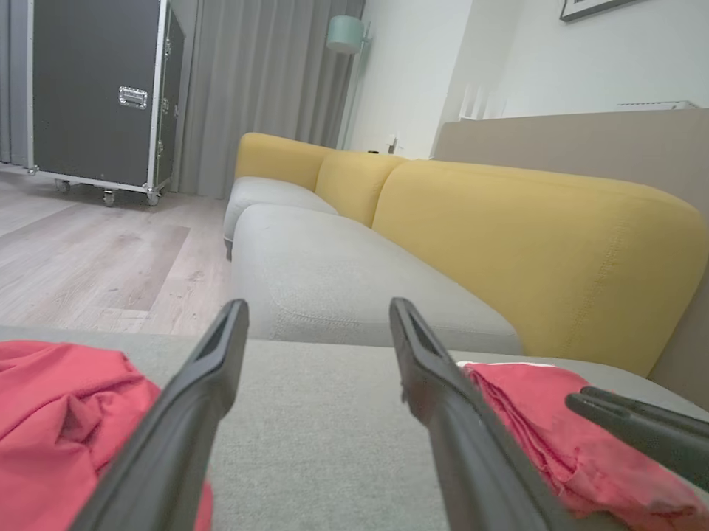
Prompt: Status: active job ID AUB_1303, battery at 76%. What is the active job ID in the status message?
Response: The active job ID is AUB_1303.

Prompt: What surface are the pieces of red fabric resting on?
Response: They are resting on a grey upholstered seat.

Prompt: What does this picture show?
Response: A dark gripper is held over a grey seat with red fabric on either side, in a room with a yellow-backed sofa, grey curtains and a black wheeled case.

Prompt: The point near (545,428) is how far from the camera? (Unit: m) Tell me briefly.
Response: About 0.27 m from the camera.

